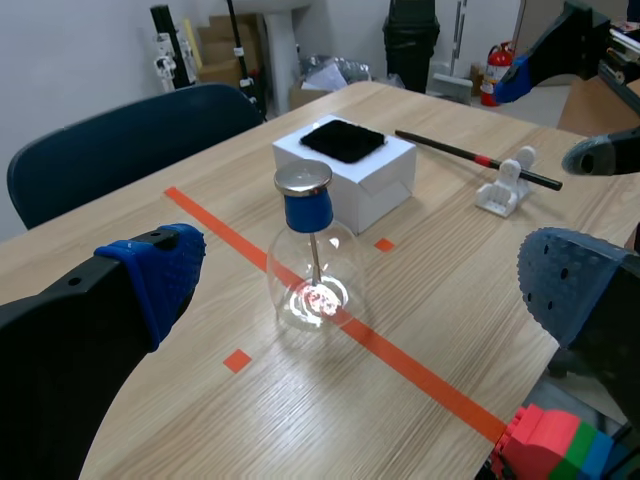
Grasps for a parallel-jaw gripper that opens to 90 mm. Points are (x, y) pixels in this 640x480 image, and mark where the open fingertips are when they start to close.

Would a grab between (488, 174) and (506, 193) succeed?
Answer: Yes

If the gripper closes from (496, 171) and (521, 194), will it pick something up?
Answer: Yes

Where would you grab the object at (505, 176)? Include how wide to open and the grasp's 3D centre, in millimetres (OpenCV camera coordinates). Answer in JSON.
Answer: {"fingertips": [[489, 180], [563, 198]], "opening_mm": 88, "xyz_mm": [255, -73, 494]}

